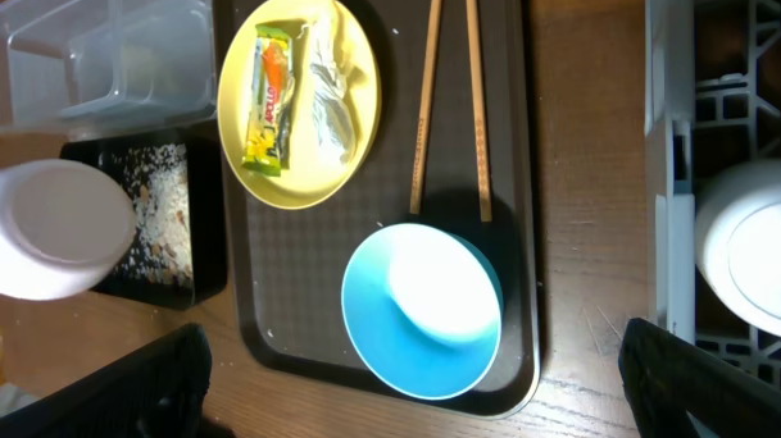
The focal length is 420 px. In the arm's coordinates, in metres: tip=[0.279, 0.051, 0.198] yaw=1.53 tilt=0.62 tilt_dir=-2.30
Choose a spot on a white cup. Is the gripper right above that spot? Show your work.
White cup: at (757, 254)
Spot straight below the gripper: (558, 245)
Error right in the picture ≈ 0.083 m
Error up in the picture ≈ 0.016 m (measured in the arm's xy plane; from this camera angle, the point appears below the landing spot)
Picture right, in the arm's axes = (cos(yaw), sin(yaw)) = (cos(1.53), sin(1.53)) = (0.041, 0.999)
Picture up, in the arm's axes = (-sin(yaw), cos(yaw)) = (-0.999, 0.041)
Move = error right × picture right + error up × picture up = 0.083 × (0.041, 0.999) + 0.016 × (-0.999, 0.041) = (-0.013, 0.084) m
Goal = tip + move = (0.279, 0.051) + (-0.013, 0.084) = (0.266, 0.135) m
Distance to move = √((-0.013)² + 0.084²) = 0.085 m
Lined up (within 0.02 m)? 0.085 ≥ 0.02, so no
